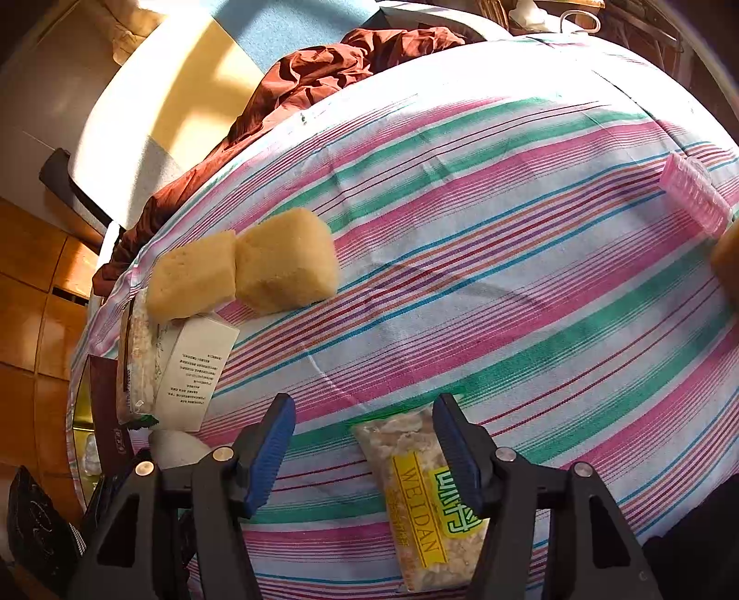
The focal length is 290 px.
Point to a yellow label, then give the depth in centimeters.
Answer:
[420, 494], 11.8 centimeters

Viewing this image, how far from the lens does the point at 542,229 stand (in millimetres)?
143

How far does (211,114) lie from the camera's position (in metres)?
0.563

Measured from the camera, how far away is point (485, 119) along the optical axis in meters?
0.177

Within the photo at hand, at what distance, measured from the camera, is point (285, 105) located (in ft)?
1.129

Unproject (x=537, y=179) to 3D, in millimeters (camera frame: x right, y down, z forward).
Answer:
(120, -99, 150)

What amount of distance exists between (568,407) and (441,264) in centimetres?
11.1

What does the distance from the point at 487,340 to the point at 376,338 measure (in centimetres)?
6.5

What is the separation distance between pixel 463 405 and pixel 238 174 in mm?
337

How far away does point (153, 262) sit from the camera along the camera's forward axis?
0.321 metres

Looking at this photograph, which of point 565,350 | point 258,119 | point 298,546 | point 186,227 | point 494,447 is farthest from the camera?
point 258,119

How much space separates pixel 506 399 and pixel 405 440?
0.057m

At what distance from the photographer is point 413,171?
0.190 m

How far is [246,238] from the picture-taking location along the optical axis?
0.620 feet

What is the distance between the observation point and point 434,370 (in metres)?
0.150

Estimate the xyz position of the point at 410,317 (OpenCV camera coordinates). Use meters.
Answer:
(0.027, -0.003, 0.164)

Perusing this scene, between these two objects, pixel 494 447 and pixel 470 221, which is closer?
pixel 494 447

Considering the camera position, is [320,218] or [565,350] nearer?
[565,350]
